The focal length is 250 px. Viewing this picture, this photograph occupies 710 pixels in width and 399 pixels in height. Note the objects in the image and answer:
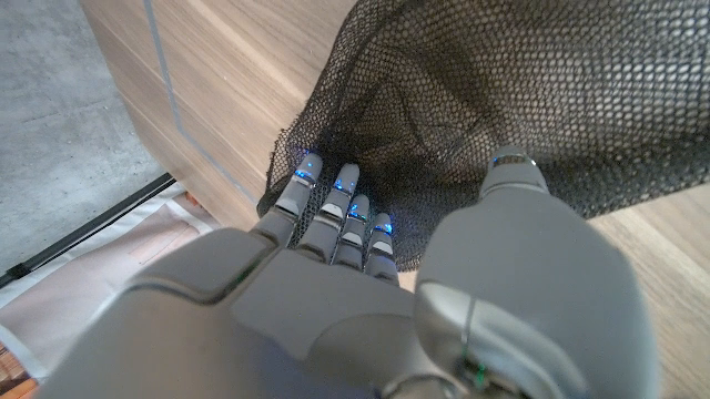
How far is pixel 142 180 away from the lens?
2.478 ft

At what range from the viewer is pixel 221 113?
36.4cm

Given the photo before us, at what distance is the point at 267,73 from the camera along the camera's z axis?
0.874 ft

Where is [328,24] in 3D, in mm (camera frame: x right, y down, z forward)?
(-25, -136, 198)

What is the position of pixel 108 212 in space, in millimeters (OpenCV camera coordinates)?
(-630, 9, 618)

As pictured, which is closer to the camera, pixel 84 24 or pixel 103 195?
pixel 84 24

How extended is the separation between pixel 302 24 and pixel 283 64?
1.82 inches

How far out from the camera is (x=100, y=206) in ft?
2.28

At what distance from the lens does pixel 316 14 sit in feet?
0.65

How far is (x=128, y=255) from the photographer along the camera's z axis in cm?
58.5

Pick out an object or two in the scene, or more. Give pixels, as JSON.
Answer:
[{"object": "netting", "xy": [533, 100]}]

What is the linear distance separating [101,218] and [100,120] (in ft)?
0.72

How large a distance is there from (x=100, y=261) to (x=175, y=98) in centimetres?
42.2

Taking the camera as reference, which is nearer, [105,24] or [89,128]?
[105,24]

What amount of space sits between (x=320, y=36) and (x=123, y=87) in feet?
1.93

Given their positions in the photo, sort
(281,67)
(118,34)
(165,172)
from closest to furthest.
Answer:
(281,67)
(118,34)
(165,172)

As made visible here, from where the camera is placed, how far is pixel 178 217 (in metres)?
0.66

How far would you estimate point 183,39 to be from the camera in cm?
32.4
